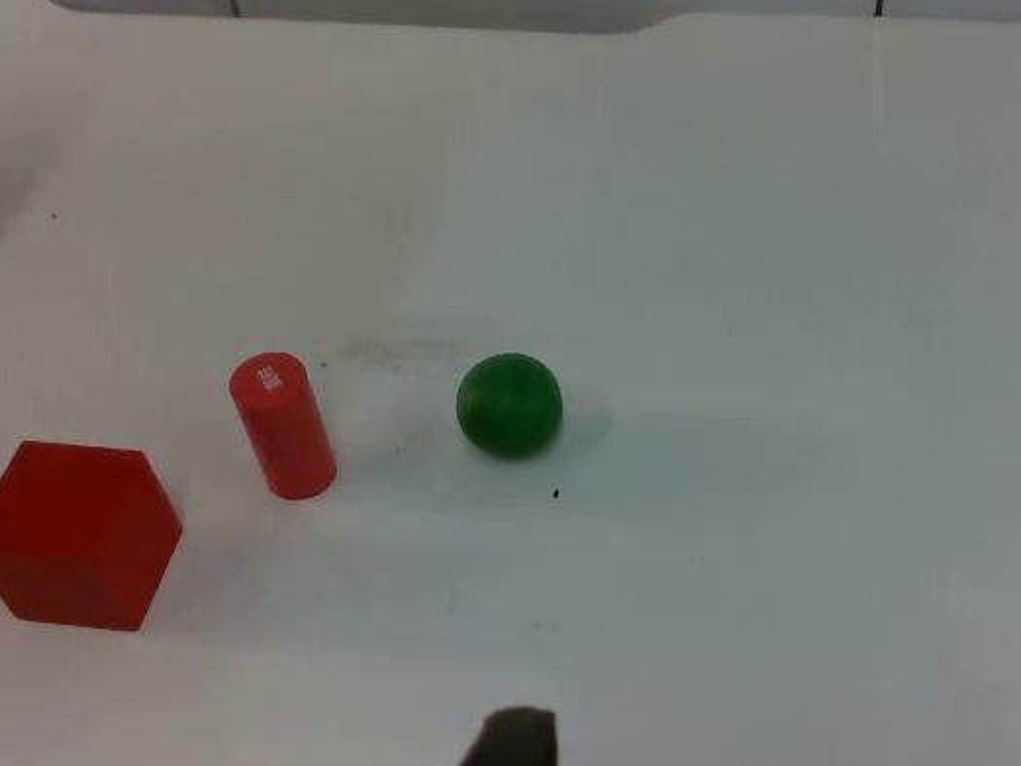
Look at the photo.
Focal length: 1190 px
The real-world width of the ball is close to 4 cm.
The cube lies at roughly 42 cm from the camera.
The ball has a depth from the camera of 49 cm.
